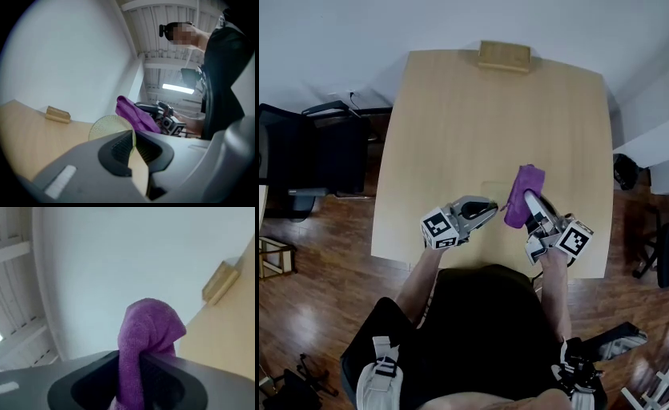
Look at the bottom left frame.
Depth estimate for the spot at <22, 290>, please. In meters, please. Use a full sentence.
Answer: Measured from the camera, the spot at <22, 290> is 1.53 meters away.
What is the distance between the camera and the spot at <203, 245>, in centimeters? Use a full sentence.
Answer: The camera sees the spot at <203, 245> at a depth of 51 centimeters.
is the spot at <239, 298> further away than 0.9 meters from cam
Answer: no
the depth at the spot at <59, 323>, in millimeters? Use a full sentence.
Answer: Measured from the camera, the spot at <59, 323> is 1996 millimeters away.
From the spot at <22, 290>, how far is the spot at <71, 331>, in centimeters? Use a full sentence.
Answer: The segment joining the spot at <22, 290> and the spot at <71, 331> has a length of 103 centimeters.
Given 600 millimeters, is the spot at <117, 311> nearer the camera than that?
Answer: no
